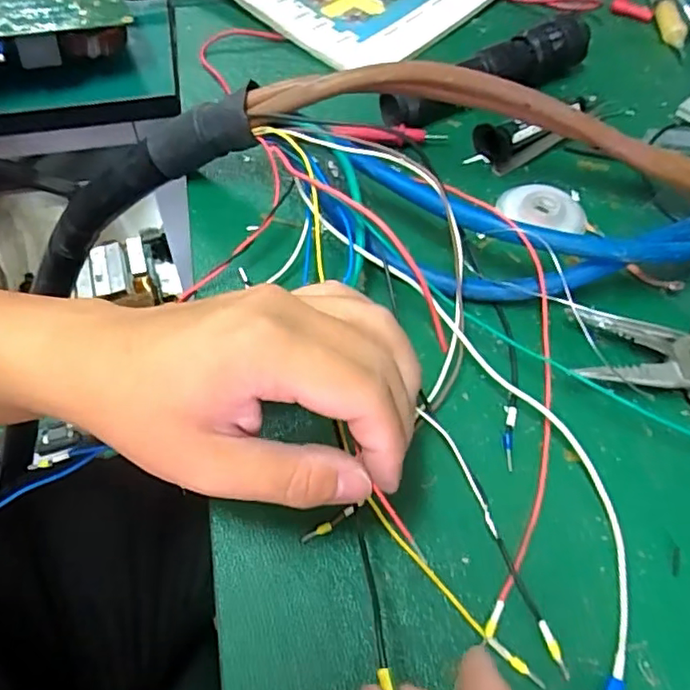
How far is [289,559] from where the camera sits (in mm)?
260

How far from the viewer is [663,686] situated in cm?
24.1

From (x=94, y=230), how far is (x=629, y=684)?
0.41m

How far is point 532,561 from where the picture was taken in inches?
10.27

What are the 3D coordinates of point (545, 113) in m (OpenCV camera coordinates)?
(0.112, -0.130, 0.344)

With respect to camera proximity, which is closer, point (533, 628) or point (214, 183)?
point (533, 628)

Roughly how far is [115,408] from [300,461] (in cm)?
6.8

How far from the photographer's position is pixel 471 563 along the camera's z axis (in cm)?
26.2

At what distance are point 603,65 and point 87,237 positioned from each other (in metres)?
0.42

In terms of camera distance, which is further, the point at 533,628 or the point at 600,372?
the point at 600,372

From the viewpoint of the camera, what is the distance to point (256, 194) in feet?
1.23

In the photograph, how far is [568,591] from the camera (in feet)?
0.84

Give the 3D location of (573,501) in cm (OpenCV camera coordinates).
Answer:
(10.3, 7.1, 28.0)

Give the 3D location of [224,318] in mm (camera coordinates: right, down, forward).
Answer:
(-42, -9, 209)

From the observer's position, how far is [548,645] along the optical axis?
0.24 metres

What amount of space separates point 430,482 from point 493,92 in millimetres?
216

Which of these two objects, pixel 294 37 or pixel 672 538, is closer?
pixel 672 538

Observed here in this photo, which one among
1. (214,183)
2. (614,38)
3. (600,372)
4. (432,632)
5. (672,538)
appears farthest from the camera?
(614,38)

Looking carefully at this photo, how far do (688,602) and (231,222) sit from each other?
0.30m

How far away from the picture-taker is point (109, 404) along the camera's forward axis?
0.21 meters

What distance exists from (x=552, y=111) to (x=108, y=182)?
27.7cm

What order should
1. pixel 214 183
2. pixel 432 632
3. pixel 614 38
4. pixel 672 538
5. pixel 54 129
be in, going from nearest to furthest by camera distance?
1. pixel 432 632
2. pixel 672 538
3. pixel 214 183
4. pixel 54 129
5. pixel 614 38

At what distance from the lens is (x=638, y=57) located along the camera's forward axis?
0.49 m
